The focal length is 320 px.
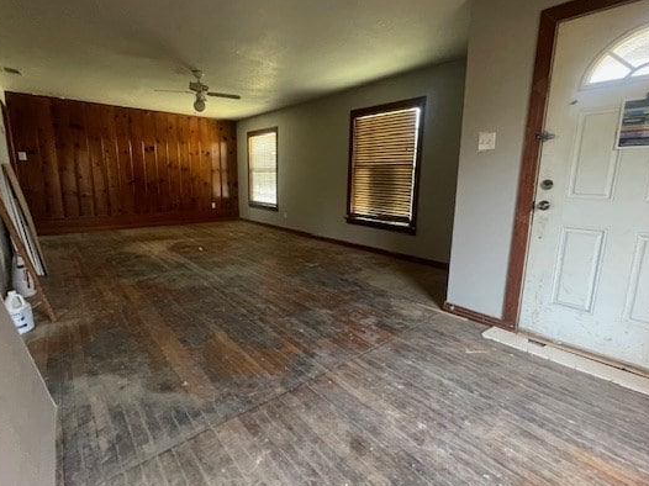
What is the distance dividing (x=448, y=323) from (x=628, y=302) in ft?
3.54

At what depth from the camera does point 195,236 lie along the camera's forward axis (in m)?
5.84

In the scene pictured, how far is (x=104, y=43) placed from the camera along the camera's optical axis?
10.1 ft

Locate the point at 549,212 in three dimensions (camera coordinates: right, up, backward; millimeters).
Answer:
(1533, 211, -2213)

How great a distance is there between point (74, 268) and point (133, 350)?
2447 millimetres

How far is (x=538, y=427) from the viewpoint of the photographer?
1548 mm

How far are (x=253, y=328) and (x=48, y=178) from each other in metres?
5.71

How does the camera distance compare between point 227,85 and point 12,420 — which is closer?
point 12,420

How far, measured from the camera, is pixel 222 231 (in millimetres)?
6431

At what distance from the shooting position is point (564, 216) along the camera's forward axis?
2.16 m

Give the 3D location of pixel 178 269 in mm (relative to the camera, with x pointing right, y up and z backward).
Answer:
(-1745, -309, -3772)

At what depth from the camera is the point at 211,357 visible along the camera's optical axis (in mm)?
2022

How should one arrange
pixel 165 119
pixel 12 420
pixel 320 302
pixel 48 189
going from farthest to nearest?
pixel 165 119, pixel 48 189, pixel 320 302, pixel 12 420

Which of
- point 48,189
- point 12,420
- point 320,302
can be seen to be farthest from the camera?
point 48,189

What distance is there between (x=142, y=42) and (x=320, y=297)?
3034 millimetres

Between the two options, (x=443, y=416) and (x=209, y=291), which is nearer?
(x=443, y=416)

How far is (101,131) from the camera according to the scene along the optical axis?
5.94 metres

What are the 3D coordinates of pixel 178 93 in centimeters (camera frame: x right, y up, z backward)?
(-231, 237, -492)

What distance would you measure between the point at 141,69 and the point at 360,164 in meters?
3.15

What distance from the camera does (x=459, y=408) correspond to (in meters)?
1.65

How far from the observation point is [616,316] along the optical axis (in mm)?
2038

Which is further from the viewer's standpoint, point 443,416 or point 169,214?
point 169,214

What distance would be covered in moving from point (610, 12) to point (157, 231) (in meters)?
6.74
